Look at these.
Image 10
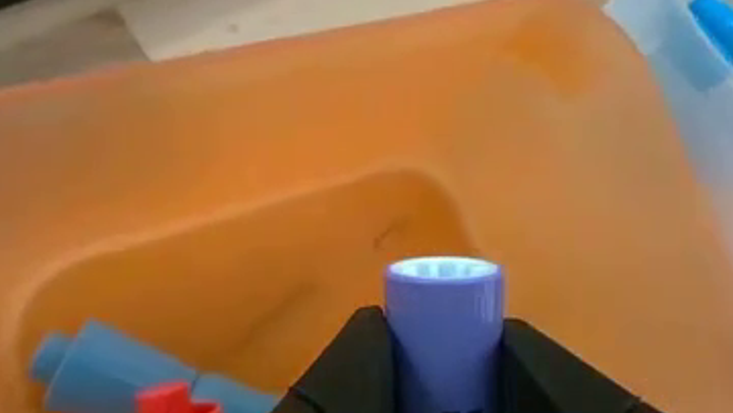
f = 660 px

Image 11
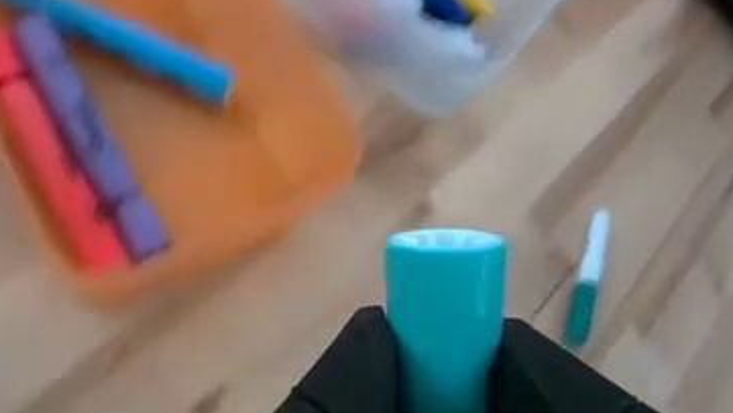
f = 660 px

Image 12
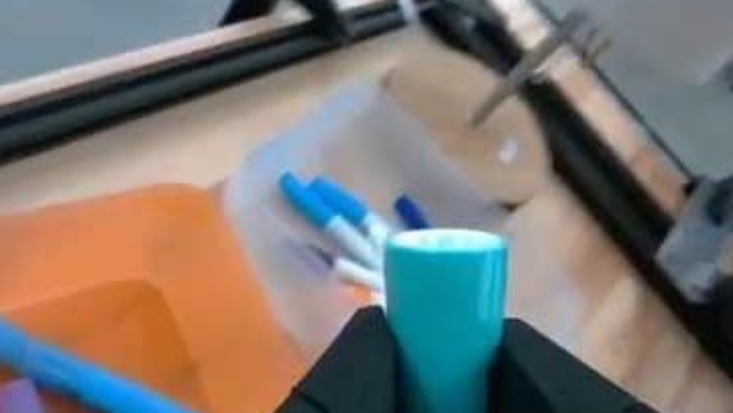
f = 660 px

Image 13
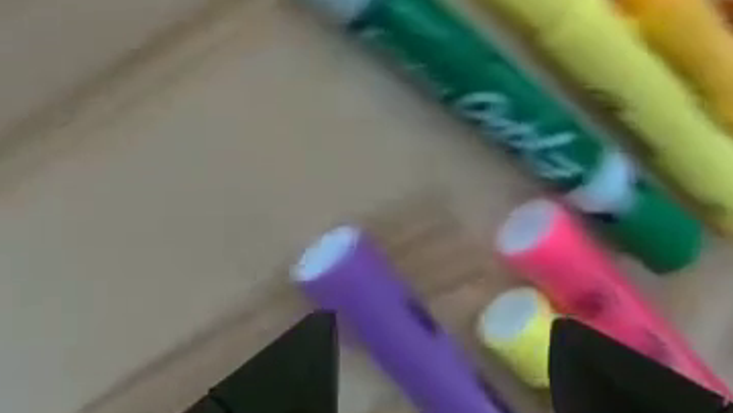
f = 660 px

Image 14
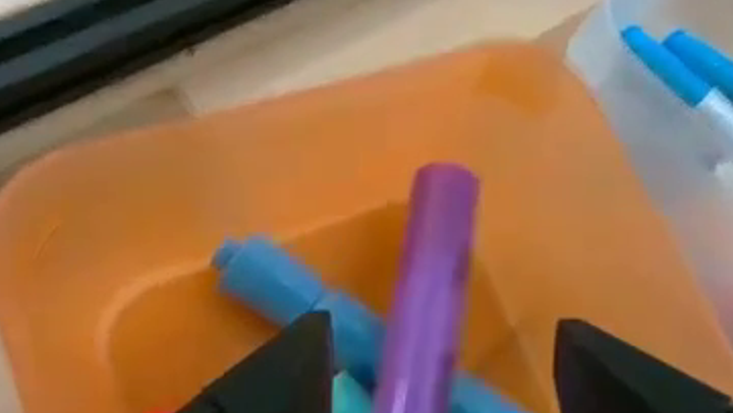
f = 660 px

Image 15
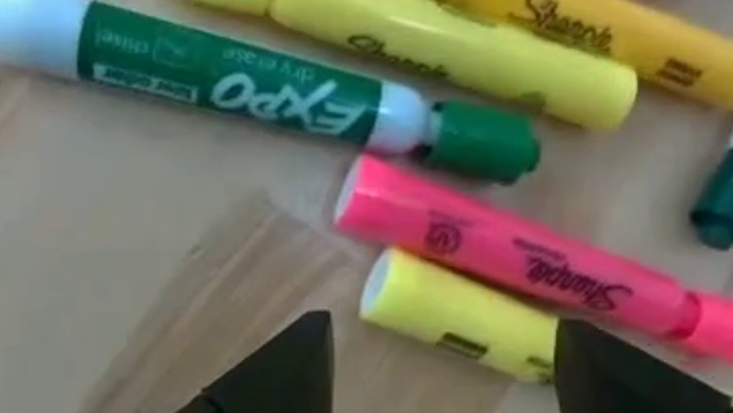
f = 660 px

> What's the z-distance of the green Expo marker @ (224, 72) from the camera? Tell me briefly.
The camera is 0.145m from the green Expo marker @ (224, 72).
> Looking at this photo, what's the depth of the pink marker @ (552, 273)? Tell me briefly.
Around 0.159m.
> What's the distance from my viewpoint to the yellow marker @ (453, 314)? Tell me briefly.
Looks like 0.154m.
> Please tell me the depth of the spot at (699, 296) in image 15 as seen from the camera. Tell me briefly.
Maybe 0.171m.
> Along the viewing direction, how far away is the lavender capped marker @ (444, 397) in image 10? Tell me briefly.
Looks like 0.090m.
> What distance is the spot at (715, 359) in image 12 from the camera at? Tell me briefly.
Roughly 0.527m from the viewpoint.
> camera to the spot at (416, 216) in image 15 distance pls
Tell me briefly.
I'd estimate 0.154m.
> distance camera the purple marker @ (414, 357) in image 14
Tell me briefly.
Depth: 0.151m.
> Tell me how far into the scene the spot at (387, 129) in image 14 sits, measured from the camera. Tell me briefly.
Roughly 0.174m.
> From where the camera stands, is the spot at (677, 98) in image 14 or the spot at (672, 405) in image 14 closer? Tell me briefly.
The closer one is the spot at (672, 405) in image 14.
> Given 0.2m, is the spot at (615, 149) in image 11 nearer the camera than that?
no
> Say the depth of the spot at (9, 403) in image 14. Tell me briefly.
Maybe 0.158m.
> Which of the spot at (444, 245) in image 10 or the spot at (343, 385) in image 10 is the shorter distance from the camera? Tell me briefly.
Should be the spot at (343, 385) in image 10.
